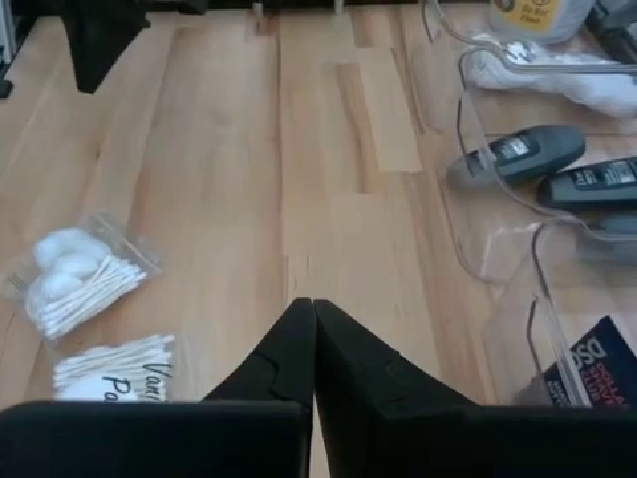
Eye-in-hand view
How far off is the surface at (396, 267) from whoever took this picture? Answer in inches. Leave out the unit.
14.1
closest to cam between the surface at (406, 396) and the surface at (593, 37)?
surface at (406, 396)
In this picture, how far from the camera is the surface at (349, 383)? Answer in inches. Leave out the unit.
2.7
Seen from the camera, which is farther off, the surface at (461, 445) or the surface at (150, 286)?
surface at (150, 286)
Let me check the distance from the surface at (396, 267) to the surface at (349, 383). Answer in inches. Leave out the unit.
11.6
